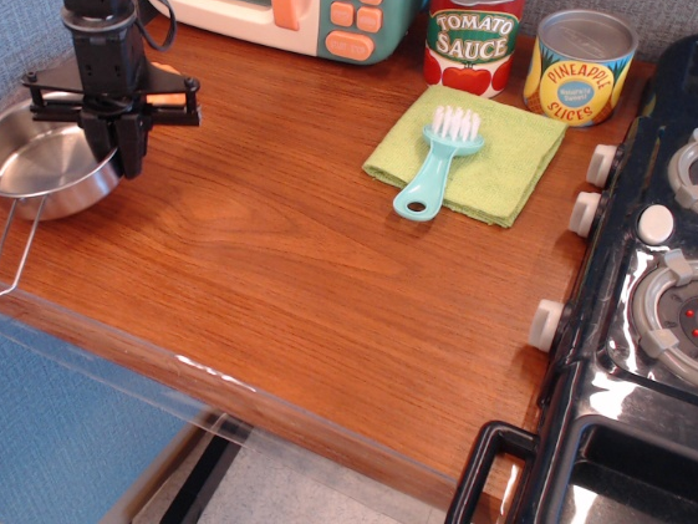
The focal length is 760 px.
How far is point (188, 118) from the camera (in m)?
0.453
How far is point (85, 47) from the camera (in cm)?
41.4
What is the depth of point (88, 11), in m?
0.399
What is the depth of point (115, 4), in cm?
39.6
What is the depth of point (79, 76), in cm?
44.3
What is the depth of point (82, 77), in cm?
42.7
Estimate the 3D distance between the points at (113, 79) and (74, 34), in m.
0.033
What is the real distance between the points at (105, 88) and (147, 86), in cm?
2.4
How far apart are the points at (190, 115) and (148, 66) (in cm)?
3.9
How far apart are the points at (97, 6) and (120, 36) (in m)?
0.020
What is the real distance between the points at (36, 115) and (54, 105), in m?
0.012
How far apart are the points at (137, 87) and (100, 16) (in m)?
0.049
